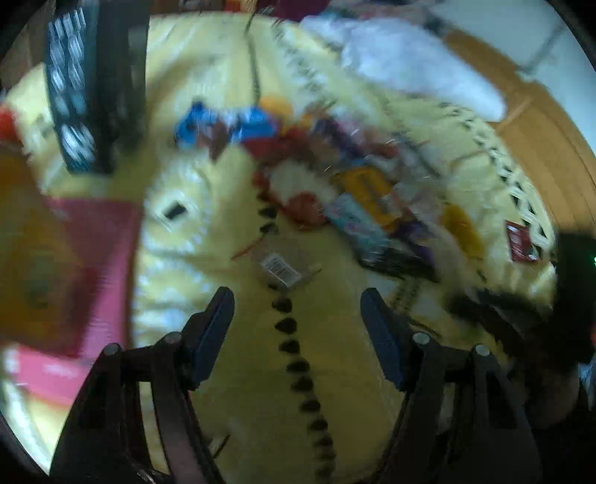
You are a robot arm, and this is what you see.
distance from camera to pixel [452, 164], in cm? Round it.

Approximately 42 centimeters.

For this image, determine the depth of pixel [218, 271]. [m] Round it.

Approximately 0.17 meters.

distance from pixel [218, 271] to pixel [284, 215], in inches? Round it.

Approximately 3 inches.

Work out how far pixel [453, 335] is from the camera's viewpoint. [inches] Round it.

Approximately 8 inches.

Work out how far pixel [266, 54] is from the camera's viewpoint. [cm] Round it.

Approximately 44 centimeters.

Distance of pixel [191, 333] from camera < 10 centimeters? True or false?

True.

